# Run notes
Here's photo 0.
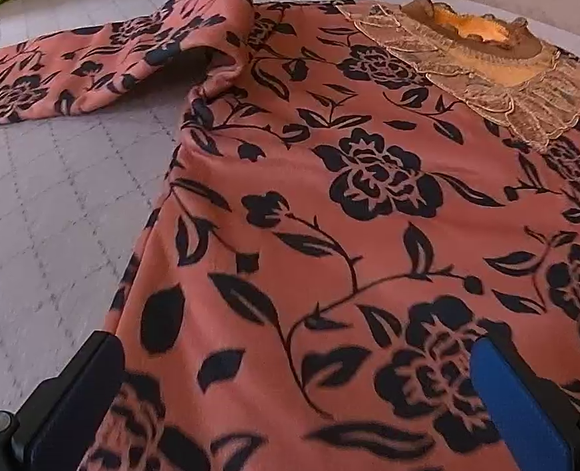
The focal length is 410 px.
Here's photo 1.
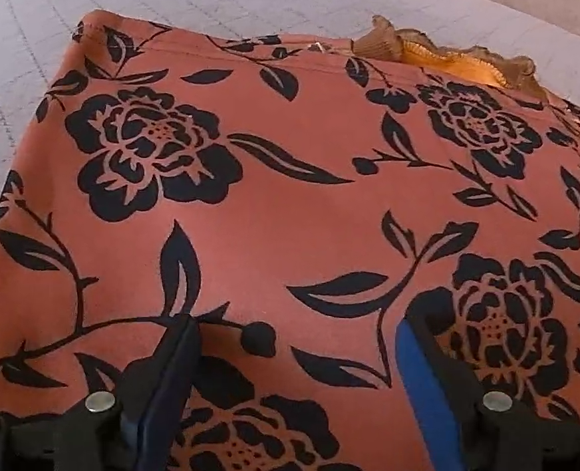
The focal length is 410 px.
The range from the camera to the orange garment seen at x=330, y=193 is fifteen centimetres.
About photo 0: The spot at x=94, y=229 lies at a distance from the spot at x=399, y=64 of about twenty-five centimetres.
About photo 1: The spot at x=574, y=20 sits forty-six centimetres from the camera.
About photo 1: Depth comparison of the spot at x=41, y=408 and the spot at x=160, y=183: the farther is the spot at x=160, y=183.
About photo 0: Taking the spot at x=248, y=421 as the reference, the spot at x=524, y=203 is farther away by seven centimetres.
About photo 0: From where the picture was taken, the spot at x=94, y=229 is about twenty centimetres away.
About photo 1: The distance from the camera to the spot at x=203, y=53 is nineteen centimetres.
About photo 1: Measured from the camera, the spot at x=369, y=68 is twenty centimetres away.
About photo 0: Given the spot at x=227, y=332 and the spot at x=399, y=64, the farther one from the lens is the spot at x=399, y=64.
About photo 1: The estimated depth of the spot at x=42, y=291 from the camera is eleven centimetres.
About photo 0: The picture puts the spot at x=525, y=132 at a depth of twenty-six centimetres.
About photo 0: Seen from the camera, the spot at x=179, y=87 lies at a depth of twenty-seven centimetres.
